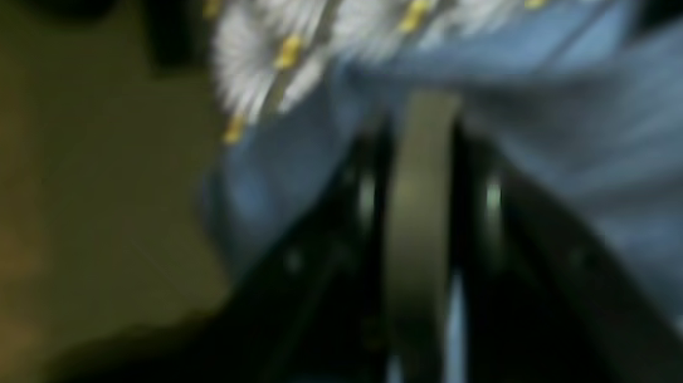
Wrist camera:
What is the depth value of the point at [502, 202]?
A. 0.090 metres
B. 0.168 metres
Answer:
A.
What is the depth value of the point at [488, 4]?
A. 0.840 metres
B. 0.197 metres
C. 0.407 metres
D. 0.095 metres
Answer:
B.
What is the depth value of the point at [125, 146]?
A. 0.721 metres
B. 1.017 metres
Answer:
B.
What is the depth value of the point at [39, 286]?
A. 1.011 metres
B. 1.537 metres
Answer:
A.
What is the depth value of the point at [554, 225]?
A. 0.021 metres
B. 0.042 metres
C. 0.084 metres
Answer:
C.
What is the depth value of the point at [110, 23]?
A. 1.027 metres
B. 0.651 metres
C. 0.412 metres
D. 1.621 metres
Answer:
A.
